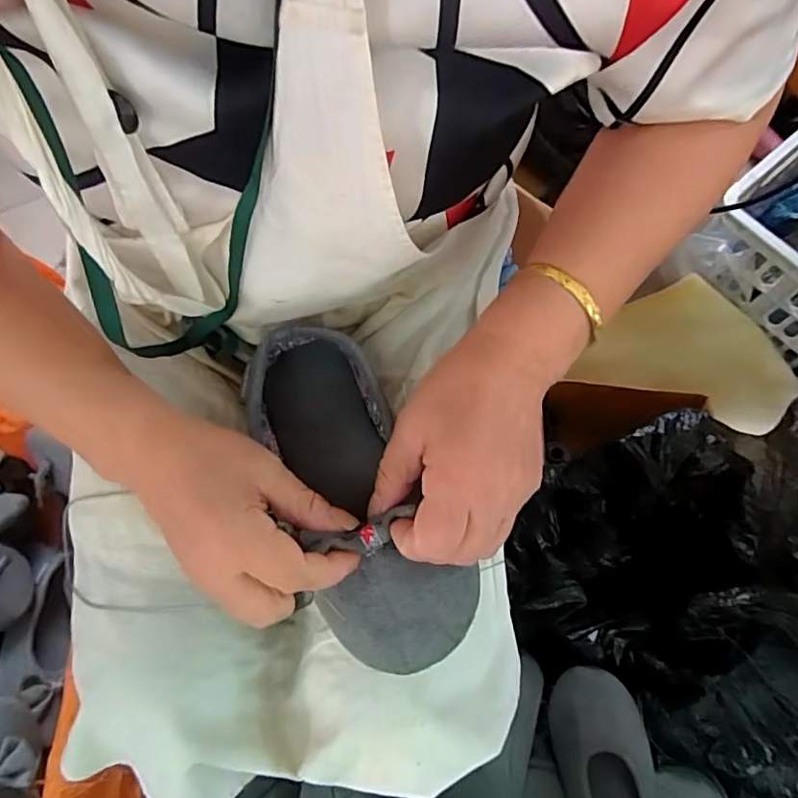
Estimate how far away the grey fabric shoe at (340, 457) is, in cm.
32.5
